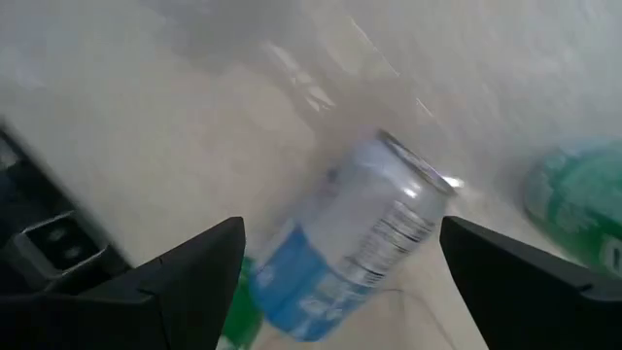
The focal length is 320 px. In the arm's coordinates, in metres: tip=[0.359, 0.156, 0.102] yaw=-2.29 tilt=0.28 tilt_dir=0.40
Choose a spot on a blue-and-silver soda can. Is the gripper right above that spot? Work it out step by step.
Blue-and-silver soda can: at (351, 242)
Where the gripper would land: (355, 207)
Offset right in the picture ≈ -0.001 m
Offset up in the picture ≈ -0.016 m
Picture right, in the arm's axes = (cos(yaw), sin(yaw)) = (cos(-2.29), sin(-2.29)) = (-0.659, -0.752)
Picture up, in the arm's axes = (-sin(yaw), cos(yaw)) = (0.752, -0.659)
Move = offset right × picture right + offset up × picture up = -0.001 × (-0.659, -0.752) + (-0.016) × (0.752, -0.659) = (-0.011, 0.011) m
Goal = tip + move = (0.359, 0.156) + (-0.011, 0.011) = (0.348, 0.167) m
Distance to move = √((-0.011)² + 0.011²) = 0.016 m
Lined up (within 0.02 m)? 0.016 < 0.02, so yes
